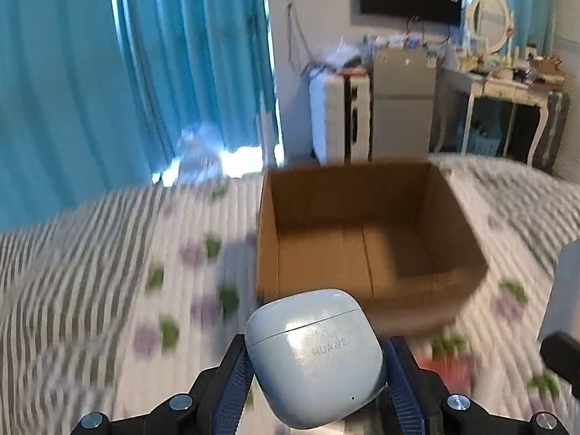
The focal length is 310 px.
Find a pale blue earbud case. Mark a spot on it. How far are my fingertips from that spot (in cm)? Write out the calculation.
Where the fingertips would meet: pixel (317, 345), depth ≈ 13.1 cm
Pale blue earbud case: pixel (315, 363), depth ≈ 9.9 cm
Forward = object depth - fingertip depth = 9.9 - 13.1 = -3.2 cm
Right of the fingertips ≈ -0.1 cm
Down from the fingertips ≈ -0.2 cm
Total distance = √(forward² + right² + down²) = √((-3.2)² + (-0.1)² + (-0.2)²) = 3.2 cm
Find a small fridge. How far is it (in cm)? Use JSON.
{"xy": [402, 104], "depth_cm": 162.3}
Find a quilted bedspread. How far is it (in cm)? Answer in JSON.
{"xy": [76, 322], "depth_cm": 29.9}
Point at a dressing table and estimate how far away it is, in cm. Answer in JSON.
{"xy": [509, 88], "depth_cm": 148.9}
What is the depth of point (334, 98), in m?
1.53
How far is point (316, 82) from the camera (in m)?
1.58
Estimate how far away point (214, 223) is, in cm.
45.7
